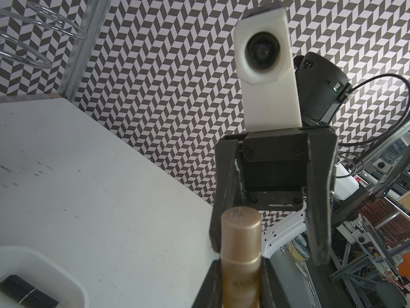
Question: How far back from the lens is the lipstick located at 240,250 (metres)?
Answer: about 0.075 m

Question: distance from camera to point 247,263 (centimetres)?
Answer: about 7.4 cm

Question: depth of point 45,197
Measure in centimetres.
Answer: about 42.5 cm

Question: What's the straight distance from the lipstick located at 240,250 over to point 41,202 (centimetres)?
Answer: about 48.9 cm

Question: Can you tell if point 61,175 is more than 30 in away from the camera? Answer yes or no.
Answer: no

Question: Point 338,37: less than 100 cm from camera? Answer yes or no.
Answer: yes

